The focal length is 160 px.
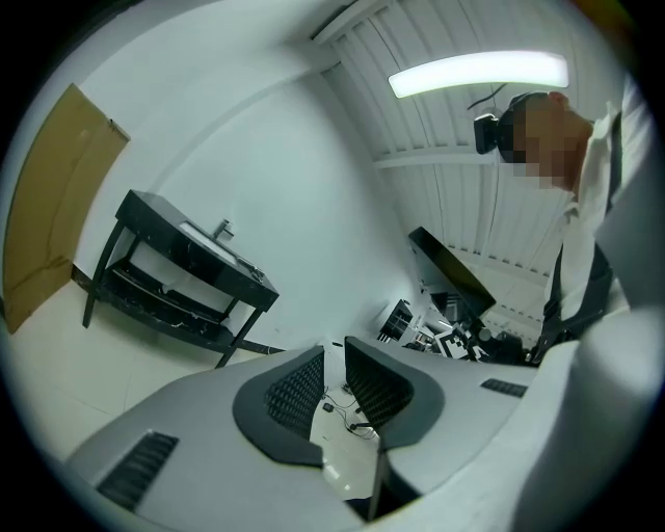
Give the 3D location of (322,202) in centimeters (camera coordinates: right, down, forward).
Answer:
(-11.1, -64.2, 153.8)

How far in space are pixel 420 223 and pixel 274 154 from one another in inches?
95.94

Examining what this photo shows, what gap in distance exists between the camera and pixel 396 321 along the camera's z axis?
281.8 cm

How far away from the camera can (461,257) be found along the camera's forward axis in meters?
2.37

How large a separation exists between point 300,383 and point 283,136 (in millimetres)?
1603

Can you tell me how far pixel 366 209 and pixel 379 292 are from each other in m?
1.48

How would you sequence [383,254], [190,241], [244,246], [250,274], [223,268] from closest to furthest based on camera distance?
[190,241], [223,268], [250,274], [244,246], [383,254]

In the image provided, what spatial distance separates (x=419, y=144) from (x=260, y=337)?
2758 millimetres

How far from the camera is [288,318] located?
5.352ft

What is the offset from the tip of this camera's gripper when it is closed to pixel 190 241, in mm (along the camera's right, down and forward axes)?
(-675, -161, 470)

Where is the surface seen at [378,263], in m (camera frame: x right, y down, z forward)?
(0.724, -0.020, 2.450)

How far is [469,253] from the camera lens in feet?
7.12

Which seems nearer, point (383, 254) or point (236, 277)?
point (236, 277)

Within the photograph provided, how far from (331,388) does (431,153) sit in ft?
9.47

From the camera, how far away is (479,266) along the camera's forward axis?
218.9 centimetres

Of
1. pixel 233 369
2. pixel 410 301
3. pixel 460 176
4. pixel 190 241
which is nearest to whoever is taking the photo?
pixel 233 369

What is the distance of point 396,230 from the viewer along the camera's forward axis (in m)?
2.55

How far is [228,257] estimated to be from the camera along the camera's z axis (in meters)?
0.91

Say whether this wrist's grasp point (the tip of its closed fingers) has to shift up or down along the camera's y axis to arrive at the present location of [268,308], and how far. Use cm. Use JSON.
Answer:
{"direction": "down", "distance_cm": 22.3}

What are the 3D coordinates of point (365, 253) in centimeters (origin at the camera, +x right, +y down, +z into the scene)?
(44.6, -16.4, 216.8)

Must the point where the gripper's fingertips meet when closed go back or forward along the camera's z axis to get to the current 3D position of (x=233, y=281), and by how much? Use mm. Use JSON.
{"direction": "forward", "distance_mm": 649}

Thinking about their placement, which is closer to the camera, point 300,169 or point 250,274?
point 250,274

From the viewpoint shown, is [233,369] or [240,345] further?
[240,345]

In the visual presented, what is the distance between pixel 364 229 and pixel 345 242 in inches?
14.42

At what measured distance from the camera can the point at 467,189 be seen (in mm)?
1448

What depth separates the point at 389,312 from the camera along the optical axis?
3175 millimetres

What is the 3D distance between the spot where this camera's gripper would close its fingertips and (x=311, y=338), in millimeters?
2065
